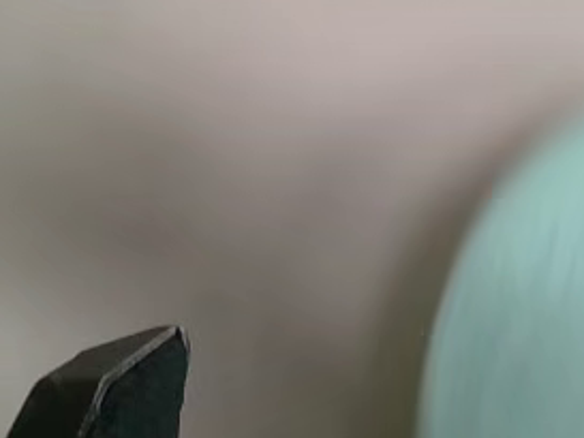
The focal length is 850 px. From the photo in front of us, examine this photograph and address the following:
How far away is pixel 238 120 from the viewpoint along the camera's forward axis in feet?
0.557

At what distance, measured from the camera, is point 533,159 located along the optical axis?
0.183 meters

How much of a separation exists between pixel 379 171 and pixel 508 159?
31 mm

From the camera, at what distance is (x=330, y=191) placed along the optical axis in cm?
16.5

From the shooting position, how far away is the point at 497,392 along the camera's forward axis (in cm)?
14.7

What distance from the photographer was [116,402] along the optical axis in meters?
0.076

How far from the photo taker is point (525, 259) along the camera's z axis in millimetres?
166

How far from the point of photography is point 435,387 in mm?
146

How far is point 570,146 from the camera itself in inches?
7.34

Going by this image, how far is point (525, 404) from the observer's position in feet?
0.483

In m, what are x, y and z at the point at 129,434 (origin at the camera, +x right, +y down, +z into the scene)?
(-0.015, 0.020, 0.078)

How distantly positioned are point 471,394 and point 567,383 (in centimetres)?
2.0

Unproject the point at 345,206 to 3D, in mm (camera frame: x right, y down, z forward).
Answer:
(10, -2, 164)

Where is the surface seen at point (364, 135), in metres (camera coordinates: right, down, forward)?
(0.015, -0.017, 0.175)
